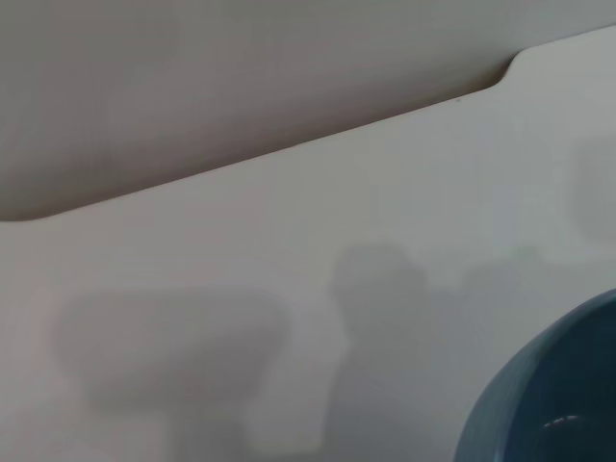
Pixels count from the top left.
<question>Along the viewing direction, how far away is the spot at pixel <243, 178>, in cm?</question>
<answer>33.0cm</answer>
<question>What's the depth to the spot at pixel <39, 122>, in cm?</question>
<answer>27.3cm</answer>
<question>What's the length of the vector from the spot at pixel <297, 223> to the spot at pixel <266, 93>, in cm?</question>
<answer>7.6cm</answer>
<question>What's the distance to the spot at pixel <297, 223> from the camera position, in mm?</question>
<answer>320mm</answer>
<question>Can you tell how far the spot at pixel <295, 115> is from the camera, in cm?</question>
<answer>35.8cm</answer>
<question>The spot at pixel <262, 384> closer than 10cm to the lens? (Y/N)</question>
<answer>N</answer>
